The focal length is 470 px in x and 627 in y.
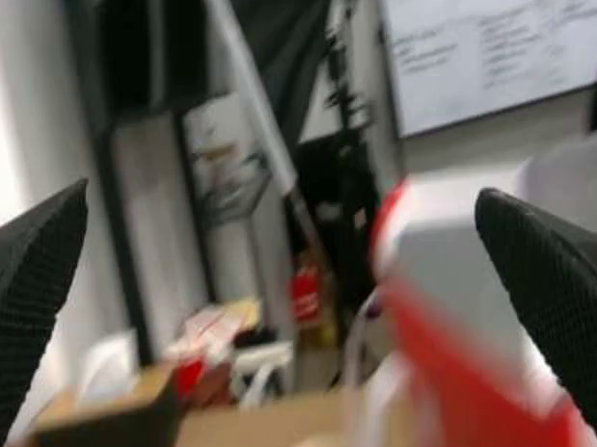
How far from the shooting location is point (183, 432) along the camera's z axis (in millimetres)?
758

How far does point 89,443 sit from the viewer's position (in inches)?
29.20

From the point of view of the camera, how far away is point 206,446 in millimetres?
715

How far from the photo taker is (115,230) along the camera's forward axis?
1.260m
